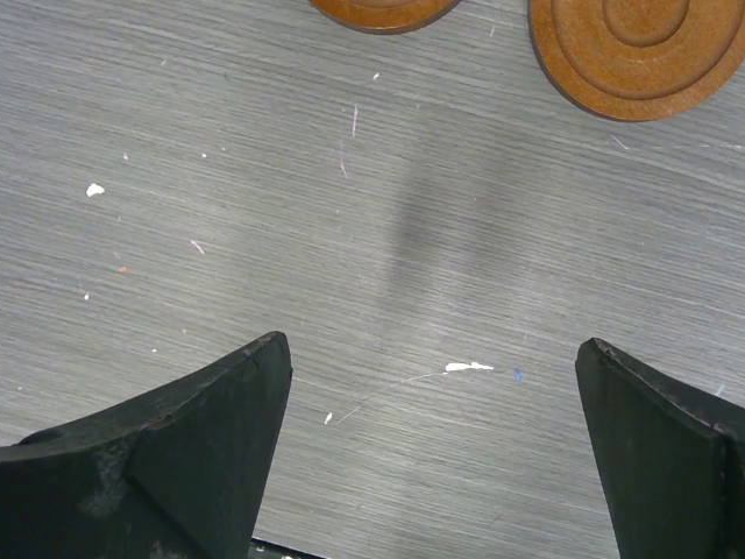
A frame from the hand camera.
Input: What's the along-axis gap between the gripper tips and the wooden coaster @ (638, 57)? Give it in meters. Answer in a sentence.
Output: The approach-axis offset between the TCP and the wooden coaster @ (638, 57) is 0.159 m.
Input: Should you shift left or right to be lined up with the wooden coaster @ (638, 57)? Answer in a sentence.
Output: From the hand's current position, the wooden coaster @ (638, 57) is to the right.
